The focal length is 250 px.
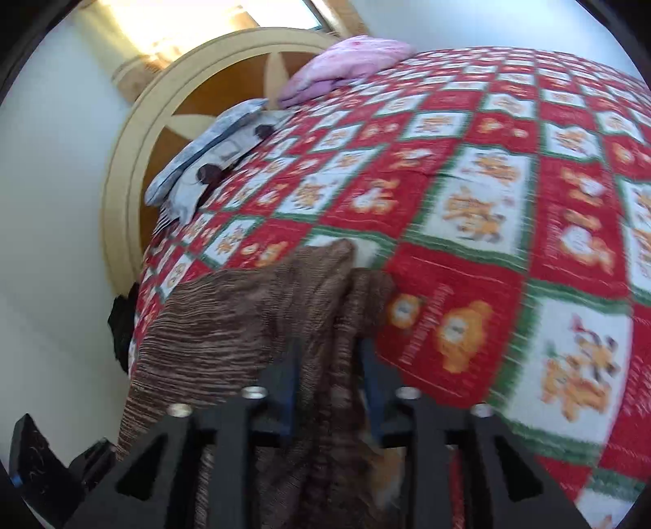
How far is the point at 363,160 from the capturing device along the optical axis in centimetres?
25.7

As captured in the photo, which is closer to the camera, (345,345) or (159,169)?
(345,345)

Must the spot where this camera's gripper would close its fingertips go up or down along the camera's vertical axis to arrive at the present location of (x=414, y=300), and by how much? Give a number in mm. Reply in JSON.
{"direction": "up", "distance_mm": 25}

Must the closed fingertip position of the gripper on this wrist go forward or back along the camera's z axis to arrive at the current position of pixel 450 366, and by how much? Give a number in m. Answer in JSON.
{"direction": "back", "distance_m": 0.027}

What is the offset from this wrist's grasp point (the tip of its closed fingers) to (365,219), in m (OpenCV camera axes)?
(0.028, -0.083, 0.060)

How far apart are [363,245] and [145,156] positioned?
951 millimetres

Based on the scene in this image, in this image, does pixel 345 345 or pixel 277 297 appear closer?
pixel 345 345

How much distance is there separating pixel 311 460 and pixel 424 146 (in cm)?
27.3

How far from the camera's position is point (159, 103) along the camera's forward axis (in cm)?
59.8

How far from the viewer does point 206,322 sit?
0.14 m

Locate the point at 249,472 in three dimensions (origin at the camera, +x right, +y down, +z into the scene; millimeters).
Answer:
(-19, 45, 44)

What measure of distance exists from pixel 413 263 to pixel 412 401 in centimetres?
9.3

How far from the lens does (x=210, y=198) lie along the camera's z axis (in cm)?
51.6

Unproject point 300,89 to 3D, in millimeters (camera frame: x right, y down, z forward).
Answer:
(-111, -765, 787)

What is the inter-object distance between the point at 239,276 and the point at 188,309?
45 millimetres

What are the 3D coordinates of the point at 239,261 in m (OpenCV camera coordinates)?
(-0.090, -0.018, 0.243)

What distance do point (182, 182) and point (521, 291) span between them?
67.1 centimetres

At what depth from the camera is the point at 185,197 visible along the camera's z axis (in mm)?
503

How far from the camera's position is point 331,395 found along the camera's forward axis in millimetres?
94

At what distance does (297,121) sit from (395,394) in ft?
2.37

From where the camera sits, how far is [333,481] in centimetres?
7.9

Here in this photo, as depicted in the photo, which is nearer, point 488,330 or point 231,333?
point 488,330

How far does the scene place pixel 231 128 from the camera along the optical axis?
588mm

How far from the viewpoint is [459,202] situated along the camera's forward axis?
0.507 ft

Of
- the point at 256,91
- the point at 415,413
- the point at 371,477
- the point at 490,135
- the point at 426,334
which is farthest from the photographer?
the point at 256,91

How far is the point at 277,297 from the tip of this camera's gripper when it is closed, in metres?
0.04

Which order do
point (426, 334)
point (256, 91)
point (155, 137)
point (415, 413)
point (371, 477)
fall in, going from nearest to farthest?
point (415, 413) → point (371, 477) → point (426, 334) → point (155, 137) → point (256, 91)
